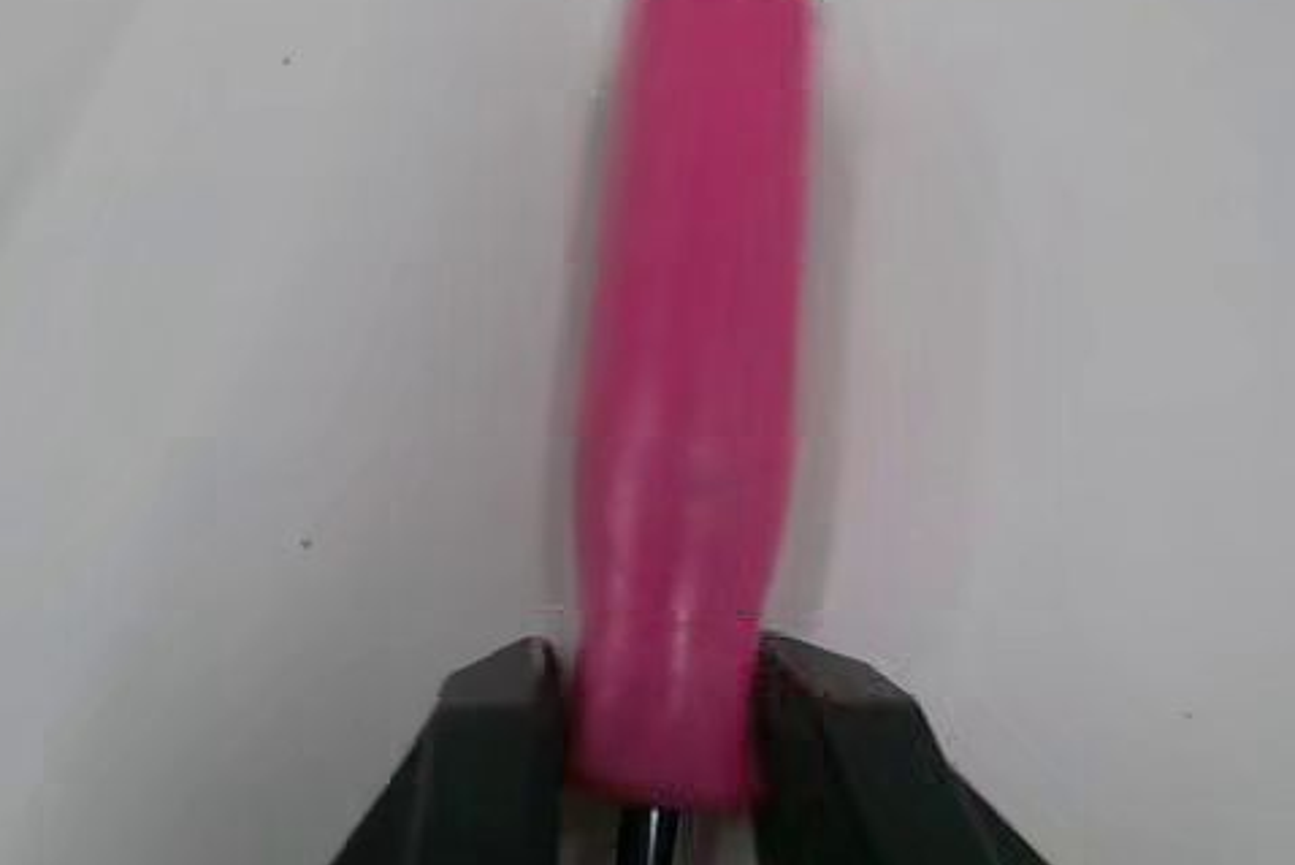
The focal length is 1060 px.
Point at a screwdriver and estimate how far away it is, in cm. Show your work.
Location: (697, 324)
Endpoints: (580, 578), (764, 587)
Size in pixels = sqrt((764 - 580)^2 + (587 - 578)^2) = 184 px
Physical size: about 1.6 cm
Depth = focal length * physical size / size in pixels = 1060 * 1.6 / 184 = 9.2 cm
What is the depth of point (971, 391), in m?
0.110
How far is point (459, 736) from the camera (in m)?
0.074
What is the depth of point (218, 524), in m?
0.107
